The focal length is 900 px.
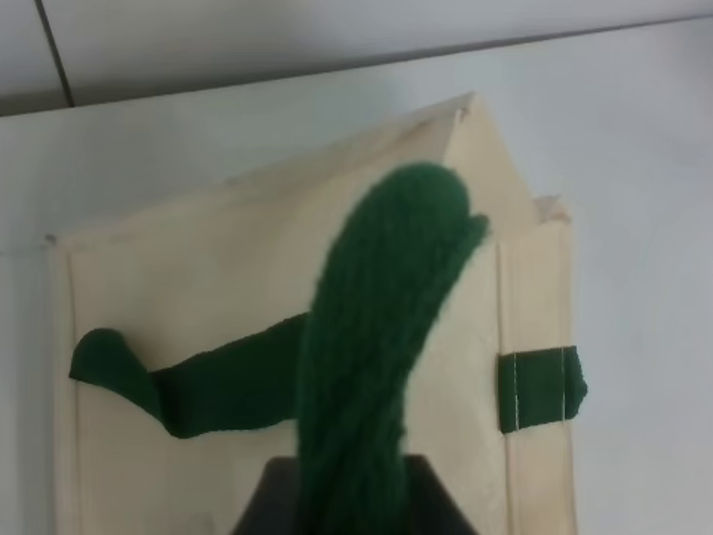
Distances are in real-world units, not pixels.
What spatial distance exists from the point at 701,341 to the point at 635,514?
107mm

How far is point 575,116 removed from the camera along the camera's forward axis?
0.55 meters

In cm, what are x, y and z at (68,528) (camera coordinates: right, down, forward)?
(-14.1, 12.8, 43.3)

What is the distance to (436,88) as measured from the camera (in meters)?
0.54

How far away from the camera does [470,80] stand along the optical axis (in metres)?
0.55

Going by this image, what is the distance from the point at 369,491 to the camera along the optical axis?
9.5 centimetres

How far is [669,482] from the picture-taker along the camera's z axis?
19.25 inches

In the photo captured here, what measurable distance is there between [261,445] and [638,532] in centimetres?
20.8

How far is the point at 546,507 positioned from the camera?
46.4 cm

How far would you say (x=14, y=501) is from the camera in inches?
17.32

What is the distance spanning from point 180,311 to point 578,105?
27.1cm

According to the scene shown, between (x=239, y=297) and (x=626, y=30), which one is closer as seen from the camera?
(x=239, y=297)

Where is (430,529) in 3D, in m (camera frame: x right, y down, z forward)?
(0.008, 0.029, 0.098)

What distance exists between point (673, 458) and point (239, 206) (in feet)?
0.89

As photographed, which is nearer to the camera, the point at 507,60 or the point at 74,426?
the point at 74,426

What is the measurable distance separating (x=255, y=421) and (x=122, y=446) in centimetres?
7.0

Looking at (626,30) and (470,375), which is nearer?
(470,375)

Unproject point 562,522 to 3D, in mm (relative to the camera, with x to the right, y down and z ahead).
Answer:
(106, 132, 467)

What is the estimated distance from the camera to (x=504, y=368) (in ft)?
1.53

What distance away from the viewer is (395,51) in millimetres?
556

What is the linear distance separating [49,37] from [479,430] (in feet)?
0.99
